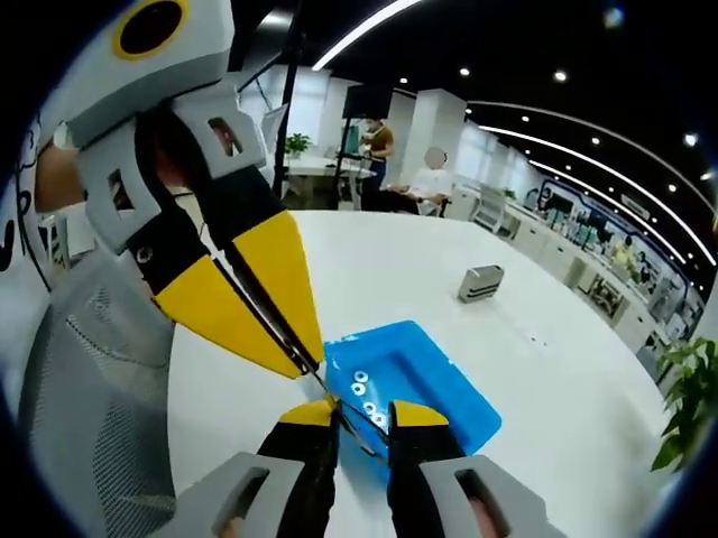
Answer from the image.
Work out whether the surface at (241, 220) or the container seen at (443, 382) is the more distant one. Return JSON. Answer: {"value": "container seen at (443, 382)"}
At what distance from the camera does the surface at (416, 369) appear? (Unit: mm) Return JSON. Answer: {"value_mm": 278}
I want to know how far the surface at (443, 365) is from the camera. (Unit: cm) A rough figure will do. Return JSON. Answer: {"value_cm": 24}
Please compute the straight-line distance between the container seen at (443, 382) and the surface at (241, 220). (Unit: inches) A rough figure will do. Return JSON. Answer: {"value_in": 10}
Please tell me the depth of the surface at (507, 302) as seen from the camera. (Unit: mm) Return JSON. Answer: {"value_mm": 490}
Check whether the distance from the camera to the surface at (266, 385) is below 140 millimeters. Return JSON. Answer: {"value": false}
